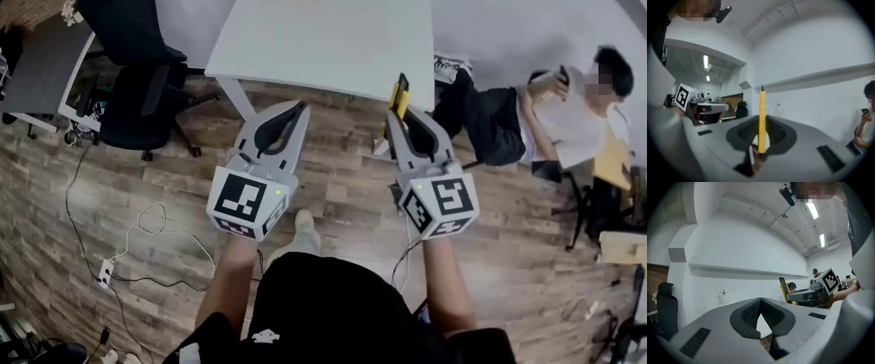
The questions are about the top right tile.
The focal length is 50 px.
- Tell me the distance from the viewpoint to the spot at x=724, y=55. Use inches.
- 35.1 inches
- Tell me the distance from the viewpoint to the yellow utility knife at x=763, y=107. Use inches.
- 4.6 inches
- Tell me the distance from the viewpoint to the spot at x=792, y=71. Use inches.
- 26.1 inches
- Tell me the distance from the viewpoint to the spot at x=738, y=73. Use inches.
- 77.8 inches
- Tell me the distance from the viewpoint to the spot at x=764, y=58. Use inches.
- 41.8 inches
